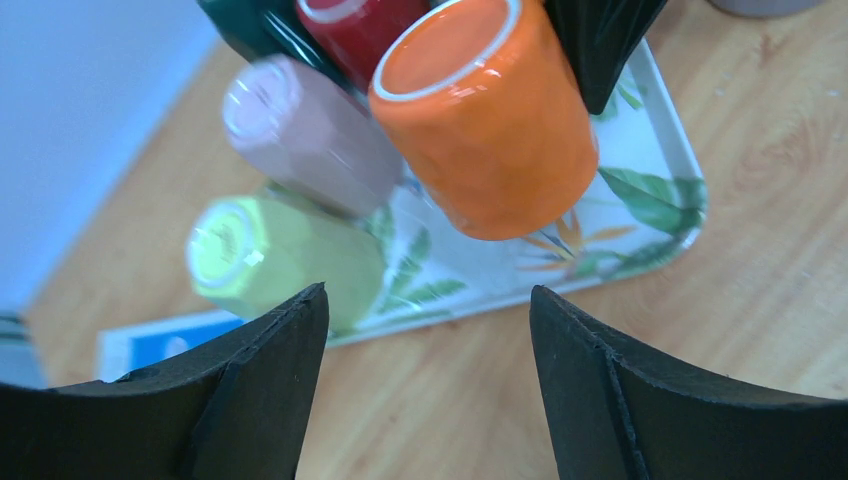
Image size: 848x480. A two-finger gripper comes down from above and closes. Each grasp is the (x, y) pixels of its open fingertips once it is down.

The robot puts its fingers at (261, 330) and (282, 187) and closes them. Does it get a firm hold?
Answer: Yes

